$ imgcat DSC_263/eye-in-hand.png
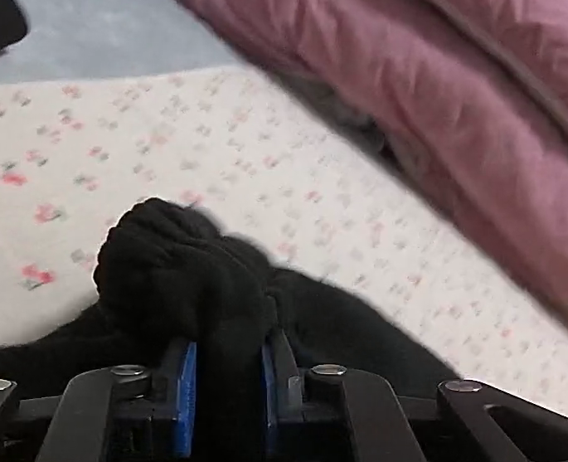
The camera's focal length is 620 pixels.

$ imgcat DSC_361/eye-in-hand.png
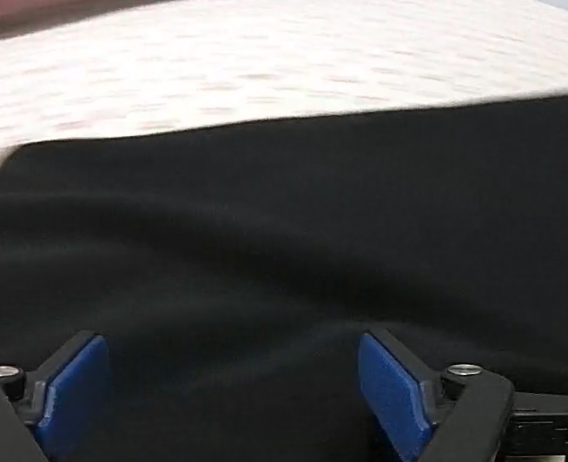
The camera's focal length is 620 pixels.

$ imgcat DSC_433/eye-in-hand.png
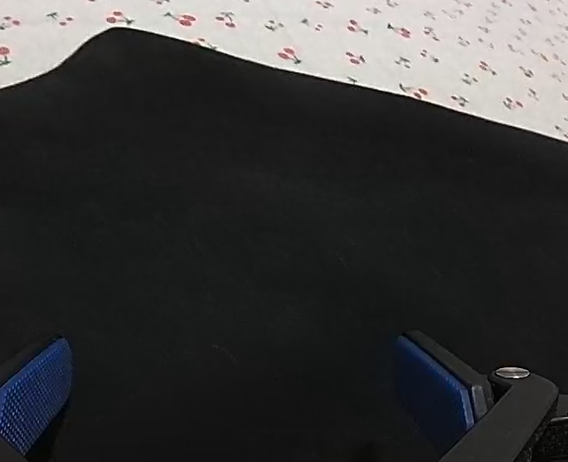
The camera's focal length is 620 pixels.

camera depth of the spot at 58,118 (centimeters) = 21.2
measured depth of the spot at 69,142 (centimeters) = 20.8
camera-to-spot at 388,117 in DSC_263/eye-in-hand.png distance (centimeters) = 68.8
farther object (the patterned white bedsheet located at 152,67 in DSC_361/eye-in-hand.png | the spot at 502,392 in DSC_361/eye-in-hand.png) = patterned white bedsheet located at 152,67 in DSC_361/eye-in-hand.png
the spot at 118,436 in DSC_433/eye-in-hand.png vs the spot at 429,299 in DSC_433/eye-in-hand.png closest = spot at 118,436 in DSC_433/eye-in-hand.png
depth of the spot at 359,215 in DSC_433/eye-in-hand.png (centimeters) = 22.8
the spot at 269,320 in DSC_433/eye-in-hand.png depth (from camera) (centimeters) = 17.8
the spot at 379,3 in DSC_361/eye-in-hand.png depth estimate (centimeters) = 70.8
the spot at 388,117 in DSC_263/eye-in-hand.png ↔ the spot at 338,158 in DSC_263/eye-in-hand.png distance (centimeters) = 10.5
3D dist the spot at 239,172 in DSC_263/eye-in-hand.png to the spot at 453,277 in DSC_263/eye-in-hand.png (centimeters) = 22.8
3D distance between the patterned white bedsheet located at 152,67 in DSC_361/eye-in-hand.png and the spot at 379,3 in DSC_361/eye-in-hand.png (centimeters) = 33.7
